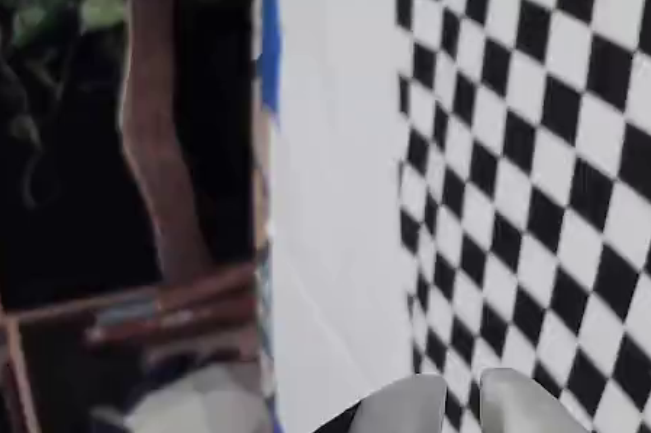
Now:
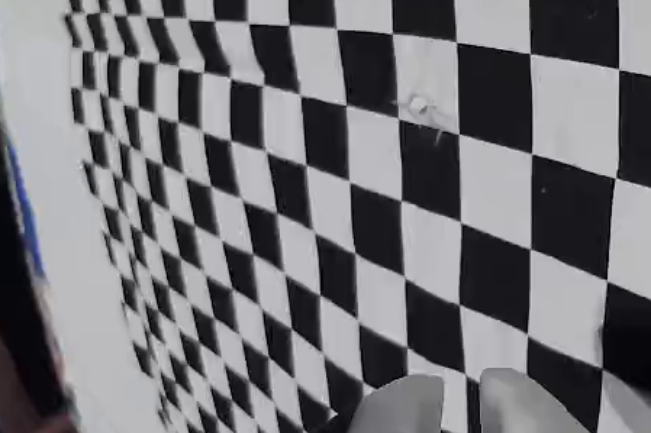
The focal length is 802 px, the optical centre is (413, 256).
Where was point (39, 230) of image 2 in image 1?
[283, 59]
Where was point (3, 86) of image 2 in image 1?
out of view
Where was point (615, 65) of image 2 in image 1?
out of view
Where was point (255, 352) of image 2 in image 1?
[633, 264]
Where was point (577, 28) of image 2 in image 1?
out of view
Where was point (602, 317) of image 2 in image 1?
out of view
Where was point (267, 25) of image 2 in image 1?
out of view
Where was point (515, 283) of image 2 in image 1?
out of view
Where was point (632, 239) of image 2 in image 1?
out of view
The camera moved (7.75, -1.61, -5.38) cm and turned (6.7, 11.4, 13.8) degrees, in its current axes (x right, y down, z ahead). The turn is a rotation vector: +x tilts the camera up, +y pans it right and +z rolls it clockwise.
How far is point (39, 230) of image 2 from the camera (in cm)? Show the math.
Same point in image 1: (283, 59)
Lens distortion: too large to triangulate
Depth by eye ≈ 52.3 cm
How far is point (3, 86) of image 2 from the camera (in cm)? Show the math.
Same point in image 1: out of view, so can't triangulate
Depth by eye ≈ 50.3 cm
